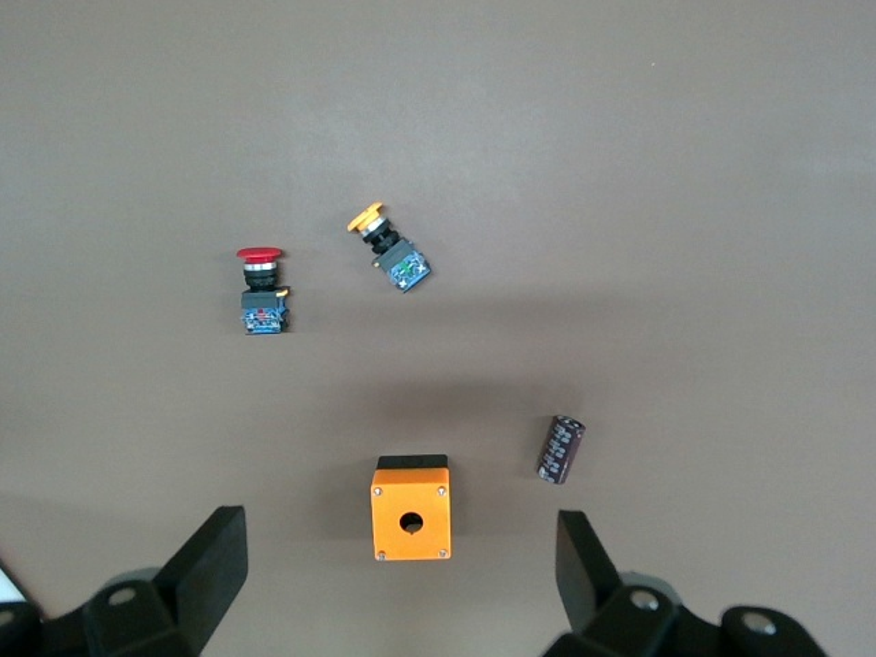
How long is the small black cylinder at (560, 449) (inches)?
approx. 2.6 inches
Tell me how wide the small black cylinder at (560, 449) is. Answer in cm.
approx. 3.2 centimetres
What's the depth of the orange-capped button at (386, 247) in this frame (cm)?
approx. 47.7 centimetres
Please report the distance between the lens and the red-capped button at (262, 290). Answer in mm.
approx. 491 millimetres
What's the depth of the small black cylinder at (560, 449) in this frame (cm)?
approx. 51.6 centimetres
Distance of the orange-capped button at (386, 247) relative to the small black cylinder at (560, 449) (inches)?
approx. 10.1 inches
